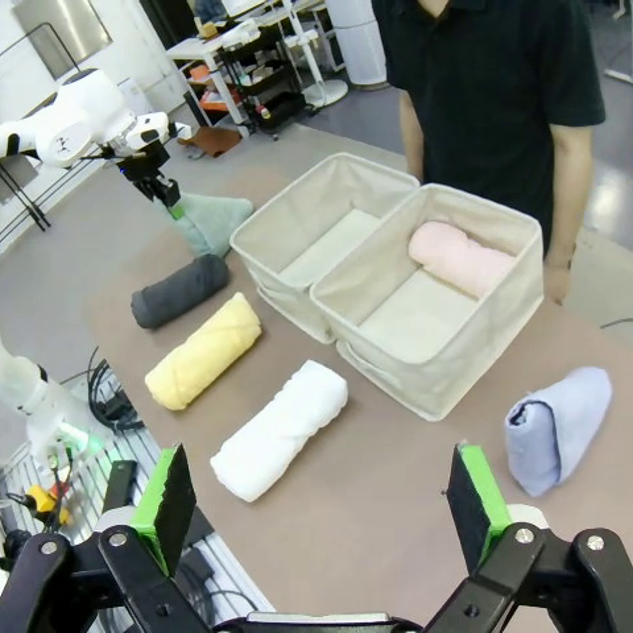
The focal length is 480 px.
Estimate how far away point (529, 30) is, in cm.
53.0
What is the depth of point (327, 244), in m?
0.916
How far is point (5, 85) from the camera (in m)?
3.090
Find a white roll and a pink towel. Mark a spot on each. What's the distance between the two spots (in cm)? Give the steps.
White roll: pixel (255, 455), depth ≈ 61.8 cm
Pink towel: pixel (443, 249), depth ≈ 71.4 cm
Difference across the image ≈ 40.2 cm
Depth difference = 71.4 − 61.8 = 9.6 cm
Straight-line distance = √(difference across the image² + depth difference²) = √(40.2² + 9.6²) = 41.3 cm
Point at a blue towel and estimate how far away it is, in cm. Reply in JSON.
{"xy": [551, 427], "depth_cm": 43.4}
